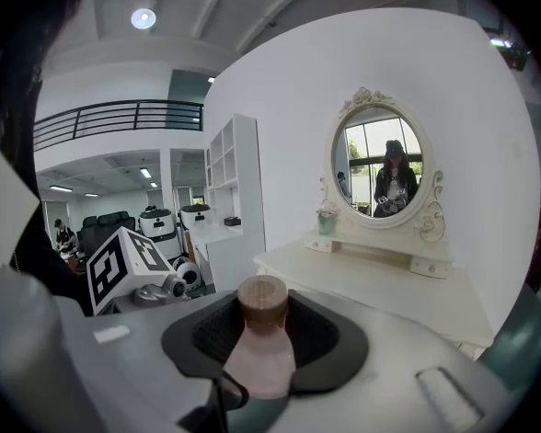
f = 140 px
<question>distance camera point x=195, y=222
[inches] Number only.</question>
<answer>84.4</answer>
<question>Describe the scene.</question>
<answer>A wide-angle view shows black gripper jaws around a pink bottle with a brown top, above a light grey surface. Behind it are a white dressing table with an oval mirror reflecting a person, a white shelf unit and a box with black-and-white markers. The room is bright and white, with a black-railed balcony and more equipment in the background.</answer>
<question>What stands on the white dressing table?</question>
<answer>An ornate oval mirror</answer>
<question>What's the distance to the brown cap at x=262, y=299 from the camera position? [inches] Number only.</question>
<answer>3.4</answer>
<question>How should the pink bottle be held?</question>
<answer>Upright, with a gentle grip</answer>
